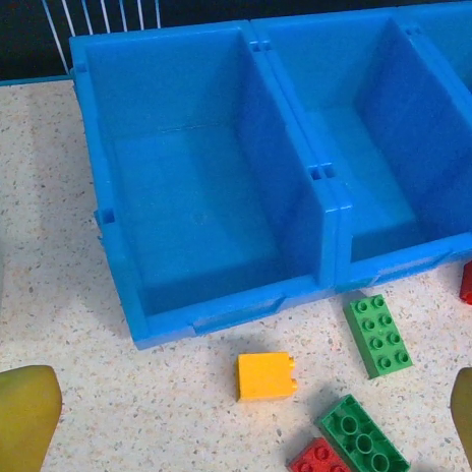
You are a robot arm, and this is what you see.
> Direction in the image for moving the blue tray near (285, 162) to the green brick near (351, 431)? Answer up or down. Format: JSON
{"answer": "down"}
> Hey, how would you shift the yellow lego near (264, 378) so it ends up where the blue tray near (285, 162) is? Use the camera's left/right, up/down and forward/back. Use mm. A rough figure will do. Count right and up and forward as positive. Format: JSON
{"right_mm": 17, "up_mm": 163, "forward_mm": 19}
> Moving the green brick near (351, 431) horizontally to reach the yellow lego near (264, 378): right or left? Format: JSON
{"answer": "left"}
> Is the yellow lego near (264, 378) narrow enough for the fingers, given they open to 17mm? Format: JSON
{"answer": false}
